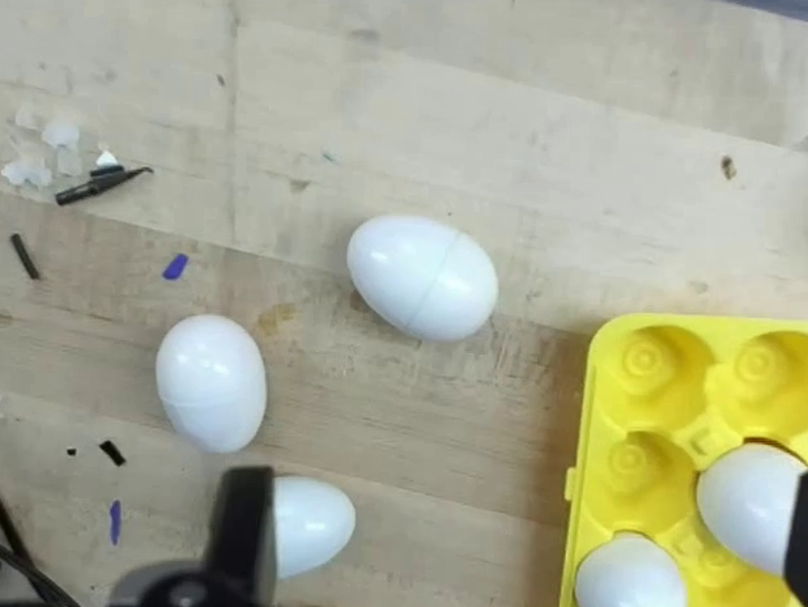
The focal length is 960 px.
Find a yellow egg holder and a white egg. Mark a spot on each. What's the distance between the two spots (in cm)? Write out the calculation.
Yellow egg holder: pixel (707, 382), depth: about 38.9 cm
White egg: pixel (208, 369), depth: about 38.9 cm
Offset in the image plane: about 20.3 cm
Depth offset = 38.9 - 38.9 = 0.0 cm
Distance = sqrt(offset in the image plane^2 + depth offset^2) = sqrt(20.3^2 + 0.0^2) = 20.3 cm
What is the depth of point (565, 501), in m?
0.440
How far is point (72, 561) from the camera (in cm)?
48.1
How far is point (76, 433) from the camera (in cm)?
45.2
